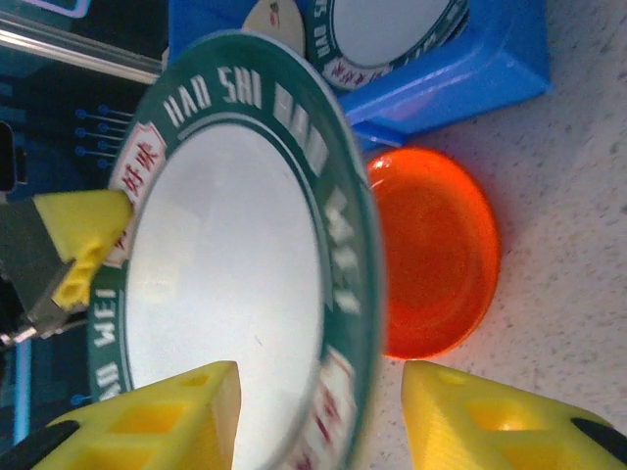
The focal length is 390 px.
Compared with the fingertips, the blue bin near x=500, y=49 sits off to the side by 7 centimeters to the right.
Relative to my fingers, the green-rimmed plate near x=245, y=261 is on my left.
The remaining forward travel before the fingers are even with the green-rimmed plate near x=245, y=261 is 5 centimeters.
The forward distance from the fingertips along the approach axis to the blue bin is 10 centimeters.
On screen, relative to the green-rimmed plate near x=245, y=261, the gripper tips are lower.
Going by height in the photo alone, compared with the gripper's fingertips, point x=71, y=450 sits lower.
